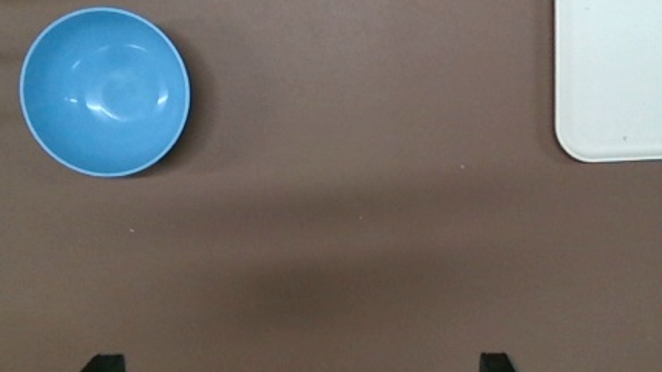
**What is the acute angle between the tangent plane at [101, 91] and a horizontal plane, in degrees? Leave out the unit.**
12

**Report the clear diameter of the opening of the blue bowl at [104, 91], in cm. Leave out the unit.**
12

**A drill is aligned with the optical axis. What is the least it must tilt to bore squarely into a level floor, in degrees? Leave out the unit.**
10

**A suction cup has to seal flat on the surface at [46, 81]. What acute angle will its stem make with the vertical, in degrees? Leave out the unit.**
51

